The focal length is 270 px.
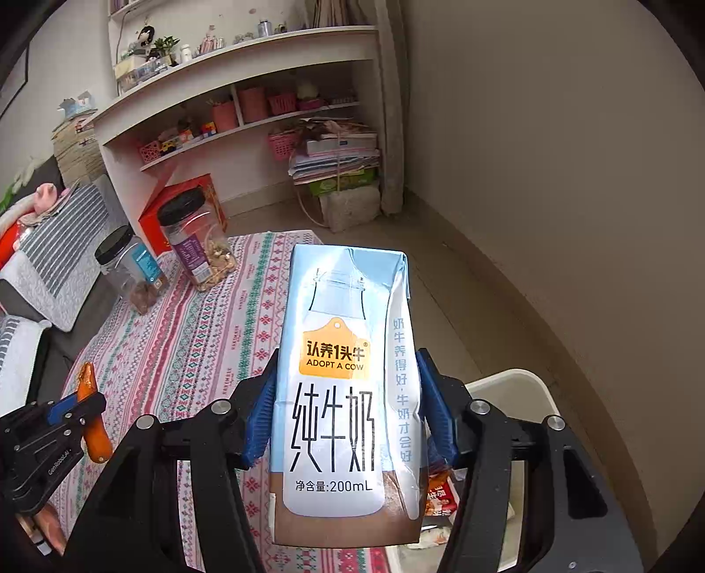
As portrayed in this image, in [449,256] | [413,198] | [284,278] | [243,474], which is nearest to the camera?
[243,474]

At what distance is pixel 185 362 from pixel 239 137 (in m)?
1.07

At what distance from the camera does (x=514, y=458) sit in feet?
0.20

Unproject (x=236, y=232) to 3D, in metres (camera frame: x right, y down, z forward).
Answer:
(-0.521, -0.248, 1.120)

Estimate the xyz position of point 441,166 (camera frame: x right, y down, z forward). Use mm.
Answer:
(280, -383, 764)

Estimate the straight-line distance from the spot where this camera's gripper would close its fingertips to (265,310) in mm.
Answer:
287

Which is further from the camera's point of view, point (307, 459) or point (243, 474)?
point (243, 474)

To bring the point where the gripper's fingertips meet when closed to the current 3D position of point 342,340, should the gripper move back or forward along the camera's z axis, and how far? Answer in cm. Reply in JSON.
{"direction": "back", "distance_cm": 3.2}

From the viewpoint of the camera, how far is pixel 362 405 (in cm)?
8.7

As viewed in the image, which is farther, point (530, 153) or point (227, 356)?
point (530, 153)

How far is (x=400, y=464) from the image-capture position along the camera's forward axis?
0.08 meters

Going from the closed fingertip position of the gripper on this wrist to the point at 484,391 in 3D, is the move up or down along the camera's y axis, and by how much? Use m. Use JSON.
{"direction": "down", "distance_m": 0.085}

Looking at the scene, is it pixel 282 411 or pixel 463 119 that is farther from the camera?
pixel 463 119

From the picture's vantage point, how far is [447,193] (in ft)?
2.58

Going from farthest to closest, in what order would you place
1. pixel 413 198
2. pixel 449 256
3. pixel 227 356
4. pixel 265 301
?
pixel 413 198 > pixel 449 256 > pixel 265 301 > pixel 227 356

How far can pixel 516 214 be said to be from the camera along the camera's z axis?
0.53 metres

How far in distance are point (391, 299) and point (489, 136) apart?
63.7 cm

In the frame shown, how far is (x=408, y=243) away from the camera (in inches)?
35.45

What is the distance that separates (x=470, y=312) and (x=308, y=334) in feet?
2.15

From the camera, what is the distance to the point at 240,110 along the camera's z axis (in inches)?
32.19

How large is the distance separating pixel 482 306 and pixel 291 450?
2.292ft

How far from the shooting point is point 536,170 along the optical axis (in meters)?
0.42

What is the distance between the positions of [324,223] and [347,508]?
102.0 centimetres

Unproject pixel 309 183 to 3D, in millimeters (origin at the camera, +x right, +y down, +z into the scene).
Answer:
(-155, -374, 912)

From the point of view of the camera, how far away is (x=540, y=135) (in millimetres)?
376

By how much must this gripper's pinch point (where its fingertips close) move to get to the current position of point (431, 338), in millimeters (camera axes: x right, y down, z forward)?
(188, 85, 496)

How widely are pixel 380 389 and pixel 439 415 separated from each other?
23 mm
